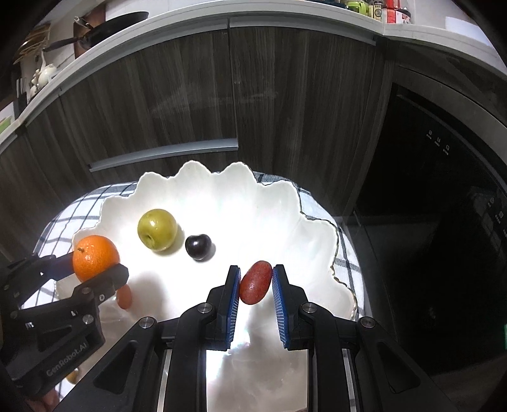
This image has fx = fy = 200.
Prompt: Quick one: tapping the orange at pixel (95, 254) to move it farther from the reddish oval fruit at pixel (254, 285). left or right side, as seen in the image?
(A) left (B) right
Response: B

Prompt: To push the green fruit at pixel (157, 226) off the nearer of the photo's left and right edges, which side of it do I poke, left or right?
(A) left (B) right
Response: B

Prompt: Which vertical edge of the picture, left or right, is nearest to the green fruit at pixel (157, 226)?
(A) left (B) right
Response: A

Prompt: First claim: the dark cherry at pixel (198, 245) is not nearer the camera than the orange at pixel (95, 254). Second claim: the orange at pixel (95, 254) is not nearer the camera than the dark cherry at pixel (198, 245). Which is accurate, the first claim or the second claim?
(A) the second claim (B) the first claim
Response: B

Prompt: A person faces the camera. To push the dark cherry at pixel (198, 245) toward the orange at pixel (95, 254), which way should they slide it, their right or left?
(A) left (B) right
Response: B

